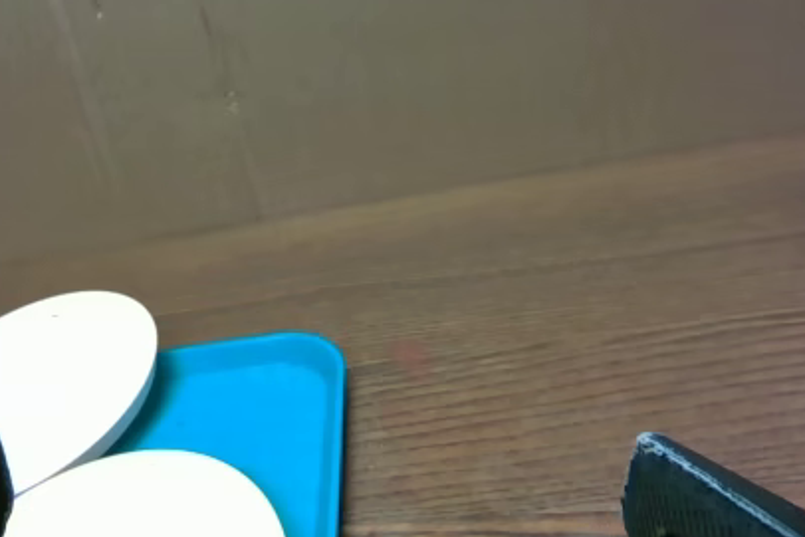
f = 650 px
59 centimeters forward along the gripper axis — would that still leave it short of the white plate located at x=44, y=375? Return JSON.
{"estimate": false}
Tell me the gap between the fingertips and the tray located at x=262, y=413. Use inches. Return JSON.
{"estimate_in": 11.9}
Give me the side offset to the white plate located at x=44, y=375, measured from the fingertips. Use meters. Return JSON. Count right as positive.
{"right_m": -0.199}
